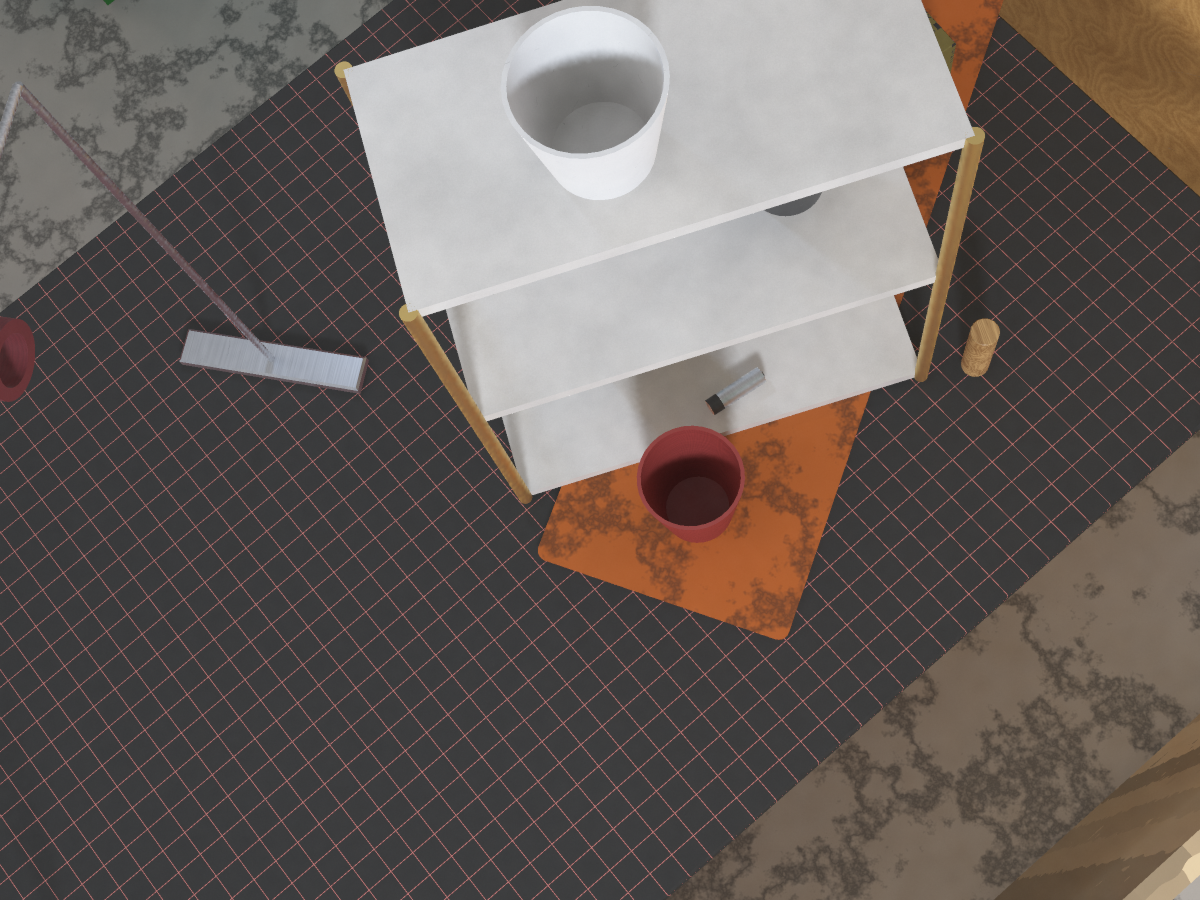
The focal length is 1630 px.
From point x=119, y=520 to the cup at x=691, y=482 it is 0.48 m.
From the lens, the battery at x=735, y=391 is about 1.30 m away.
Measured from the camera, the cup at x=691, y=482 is 1.30 m away.
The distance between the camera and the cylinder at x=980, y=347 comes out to 1.24 m.
